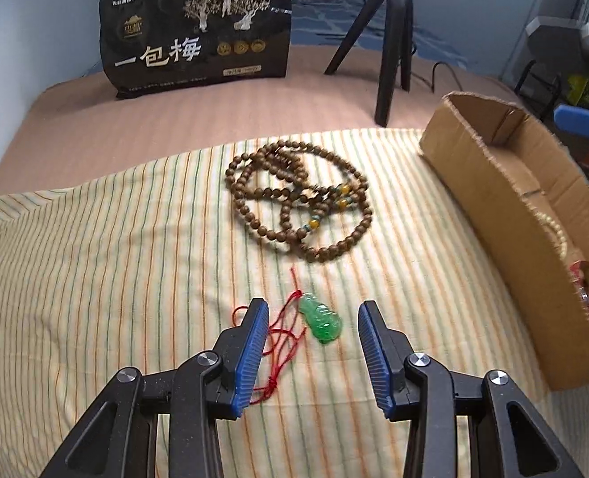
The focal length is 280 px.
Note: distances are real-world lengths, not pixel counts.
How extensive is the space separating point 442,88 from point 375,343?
1.409 feet

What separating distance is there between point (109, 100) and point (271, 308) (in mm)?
348

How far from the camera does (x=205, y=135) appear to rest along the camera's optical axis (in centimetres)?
23.3

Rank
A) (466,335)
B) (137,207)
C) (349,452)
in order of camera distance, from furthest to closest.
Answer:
1. (137,207)
2. (466,335)
3. (349,452)

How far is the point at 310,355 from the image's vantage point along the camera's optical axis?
0.139 metres

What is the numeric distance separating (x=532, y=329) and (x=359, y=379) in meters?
0.138

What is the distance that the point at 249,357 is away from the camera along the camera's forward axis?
8.4 cm

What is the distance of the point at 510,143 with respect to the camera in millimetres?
250

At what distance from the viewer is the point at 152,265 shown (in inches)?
6.31

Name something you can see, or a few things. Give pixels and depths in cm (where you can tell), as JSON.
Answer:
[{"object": "red cord", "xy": [282, 344]}, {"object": "black snack bag", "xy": [197, 32], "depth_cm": 23.6}, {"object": "striped cloth", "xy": [88, 268], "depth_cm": 15.3}, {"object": "box", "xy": [529, 241], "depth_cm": 12.8}, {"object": "long brown bead necklace", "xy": [300, 199]}, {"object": "green pendant", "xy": [321, 318], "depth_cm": 14.8}]

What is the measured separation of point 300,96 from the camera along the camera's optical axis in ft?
0.920

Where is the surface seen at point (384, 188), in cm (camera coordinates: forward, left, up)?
(20.5, -7.0, 4.0)

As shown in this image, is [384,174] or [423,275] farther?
[384,174]

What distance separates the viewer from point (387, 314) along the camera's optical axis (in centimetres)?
15.1

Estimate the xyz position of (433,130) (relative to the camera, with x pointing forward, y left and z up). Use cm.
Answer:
(20.2, -11.8, 9.4)

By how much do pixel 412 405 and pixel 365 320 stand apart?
4.5 cm

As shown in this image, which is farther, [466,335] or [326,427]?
[466,335]

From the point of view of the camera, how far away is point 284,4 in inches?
8.96
